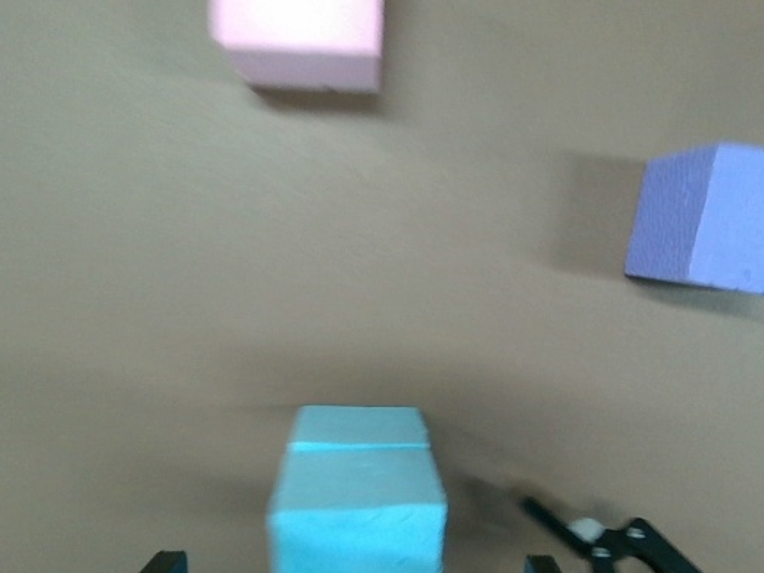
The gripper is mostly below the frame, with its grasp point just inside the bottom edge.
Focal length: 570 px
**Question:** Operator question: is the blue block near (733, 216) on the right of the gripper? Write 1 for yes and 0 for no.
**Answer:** 1

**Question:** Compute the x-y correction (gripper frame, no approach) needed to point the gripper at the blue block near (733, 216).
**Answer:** 15.5cm right, then 11.3cm up

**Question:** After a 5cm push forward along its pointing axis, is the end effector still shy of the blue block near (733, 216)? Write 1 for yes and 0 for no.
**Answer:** 1

